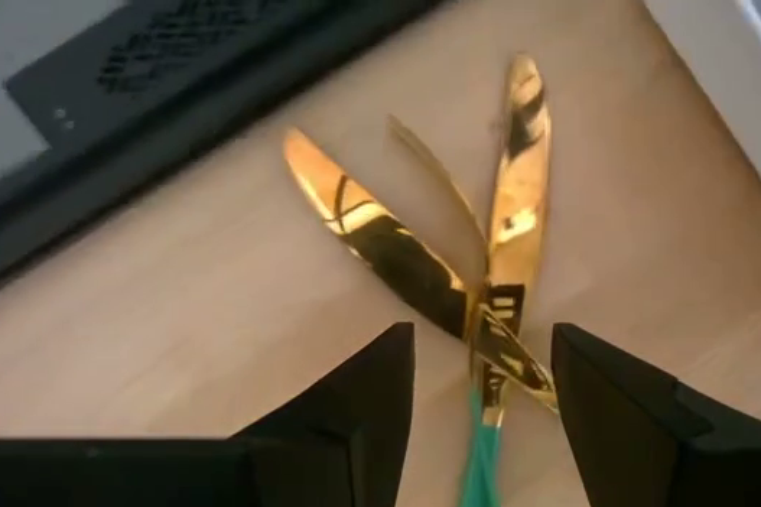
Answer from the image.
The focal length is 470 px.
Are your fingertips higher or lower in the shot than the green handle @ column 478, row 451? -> higher
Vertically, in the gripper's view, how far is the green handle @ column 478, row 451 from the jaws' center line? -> 6.3 centimetres down
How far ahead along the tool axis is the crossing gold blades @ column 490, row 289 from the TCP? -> 5.3 centimetres
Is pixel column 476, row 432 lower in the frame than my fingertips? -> yes
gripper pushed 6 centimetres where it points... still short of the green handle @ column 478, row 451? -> no
